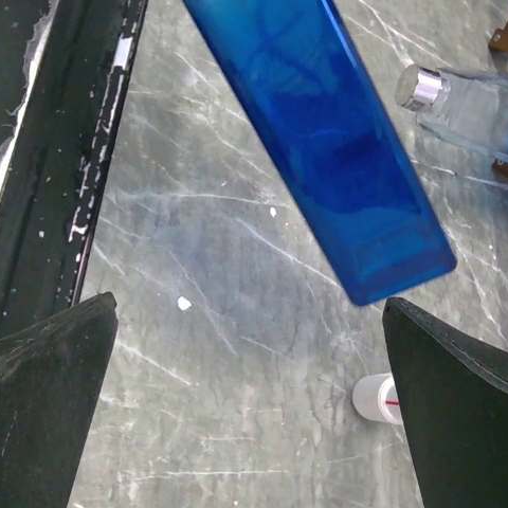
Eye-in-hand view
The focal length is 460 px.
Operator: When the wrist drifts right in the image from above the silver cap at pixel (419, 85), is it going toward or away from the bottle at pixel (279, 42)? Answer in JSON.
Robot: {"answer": "away from"}
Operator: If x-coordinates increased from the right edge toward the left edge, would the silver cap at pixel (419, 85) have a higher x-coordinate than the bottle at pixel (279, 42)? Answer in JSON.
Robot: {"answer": "no"}
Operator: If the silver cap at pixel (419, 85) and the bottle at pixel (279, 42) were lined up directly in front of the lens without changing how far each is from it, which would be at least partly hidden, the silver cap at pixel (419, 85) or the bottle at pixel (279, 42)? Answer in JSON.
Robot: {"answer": "the silver cap"}
